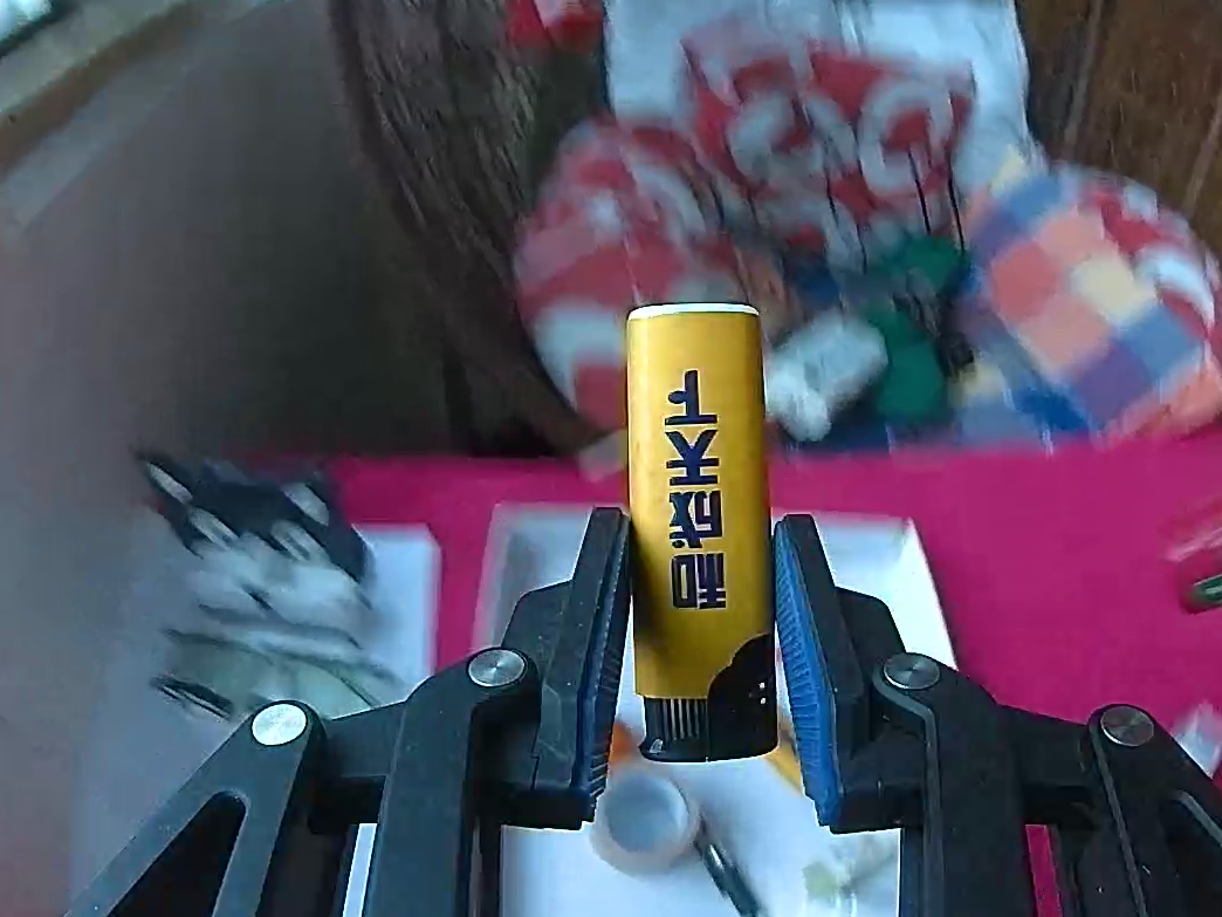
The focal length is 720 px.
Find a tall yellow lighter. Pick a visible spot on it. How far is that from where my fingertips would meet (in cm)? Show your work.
Where the fingertips would meet: at (698, 554), depth ≈ 13.1 cm
Tall yellow lighter: at (697, 383), depth ≈ 11.5 cm
Ahead = object depth - fingertip depth = 11.5 - 13.1 = -1.6 cm
Right of the fingertips ≈ 0.0 cm
Down from the fingertips ≈ -3.2 cm
Total distance = √(ahead² + right² + down²) = √((-1.6)² + 0.0² + (-3.2)²) = 3.6 cm
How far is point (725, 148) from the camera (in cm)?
77.6
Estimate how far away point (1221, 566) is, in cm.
13.3
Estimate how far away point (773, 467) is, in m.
0.517
